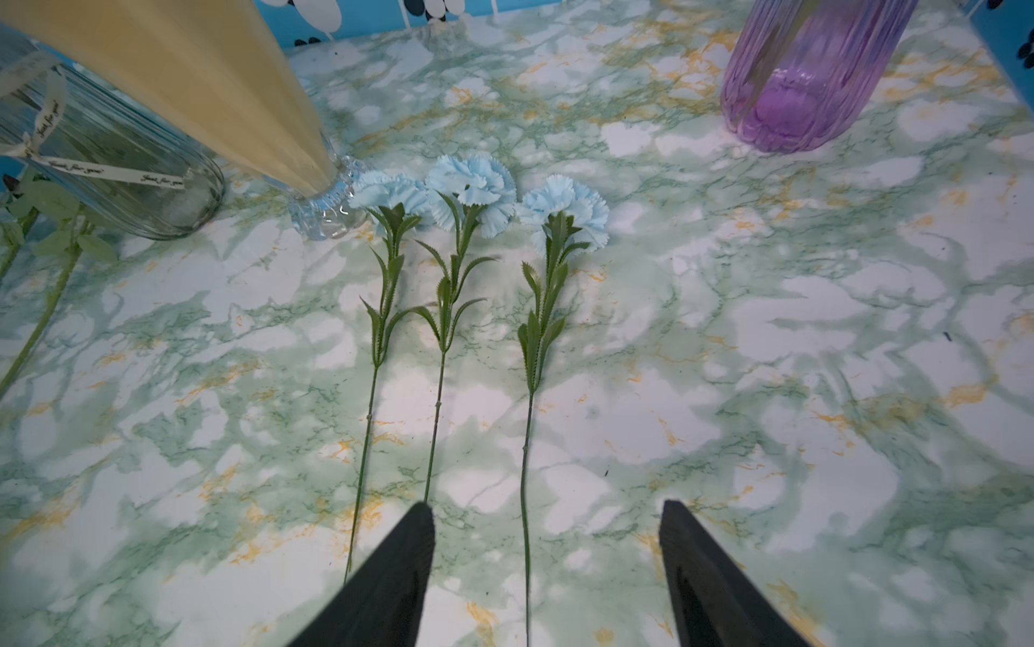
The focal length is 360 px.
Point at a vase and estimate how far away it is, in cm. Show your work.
Pixel: (831, 61)
Opposite edges: (743, 29), (872, 91)
Apparent span = sqrt((872 - 743)**2 + (91 - 29)**2) = 143 px
True span ~ 10.5 cm
Distance from the camera = focal length * true span / apparent span = 360 * 10.5 / 143 = 26.4 cm
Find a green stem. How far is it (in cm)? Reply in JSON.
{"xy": [375, 367], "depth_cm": 27.9}
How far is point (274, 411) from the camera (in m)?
0.283
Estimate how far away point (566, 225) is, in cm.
26.9
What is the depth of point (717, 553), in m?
0.074
